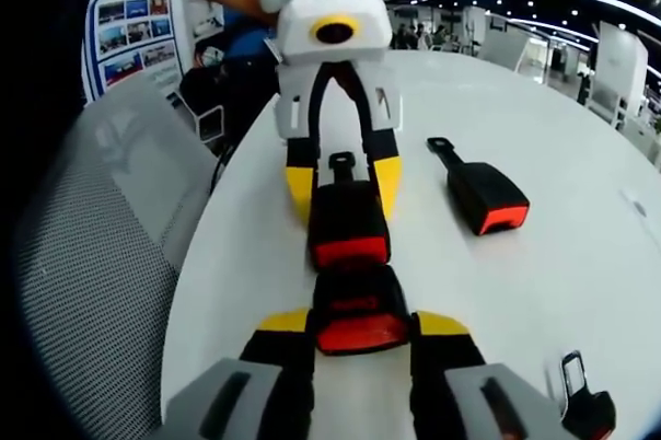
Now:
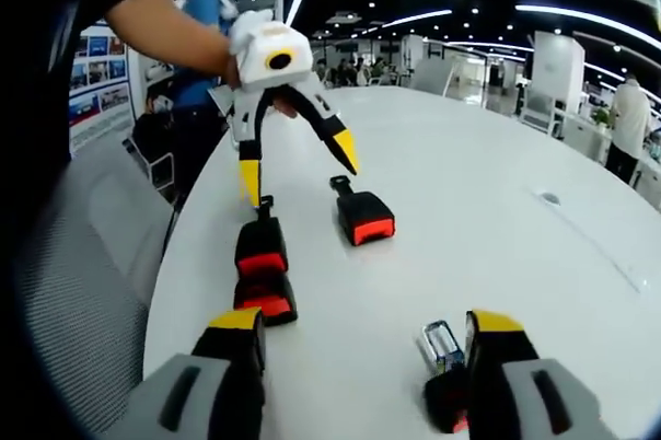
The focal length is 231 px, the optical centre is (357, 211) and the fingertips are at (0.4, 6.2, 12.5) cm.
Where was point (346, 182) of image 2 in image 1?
[448, 146]
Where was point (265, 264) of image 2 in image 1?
[362, 252]
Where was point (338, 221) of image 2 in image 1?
[451, 197]
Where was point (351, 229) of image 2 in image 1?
[483, 213]
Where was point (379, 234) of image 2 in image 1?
[507, 223]
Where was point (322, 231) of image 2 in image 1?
[428, 207]
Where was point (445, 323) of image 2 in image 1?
[580, 355]
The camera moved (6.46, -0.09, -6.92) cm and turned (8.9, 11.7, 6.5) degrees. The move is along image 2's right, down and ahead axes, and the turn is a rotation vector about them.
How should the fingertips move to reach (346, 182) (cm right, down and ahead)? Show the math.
Match in image 1: (448, 146)
Lens distortion: too large to triangulate
Estimated depth ≈ 34.6 cm
Right of the camera = (x - centre x) * depth / focal length = (346 - 357) * 34.6 / 231 = -1.6 cm
Down from the camera = (y - centre y) * depth / focal length = (182 - 211) * 34.6 / 231 = -4.3 cm
From the fingertips = (right, down, depth) - fingertips = (-1.6, -4.3, 34.6) - (0.4, 6.2, 12.5) = (-2.0, -10.5, 22.1) cm
Would the fingertips close on that exact spot? no
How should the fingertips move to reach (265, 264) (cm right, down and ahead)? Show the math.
Match in image 1: (362, 252)
Lens distortion: too large to triangulate
Estimated depth ≈ 19.8 cm
Right of the camera ≈ -8.5 cm
Down from the camera ≈ 4.9 cm
From the fingertips = (right, down, depth) - fingertips = (-8.5, 4.9, 19.8) - (0.4, 6.2, 12.5) = (-8.9, -1.3, 7.3) cm
Would the fingertips close on that exact spot? no
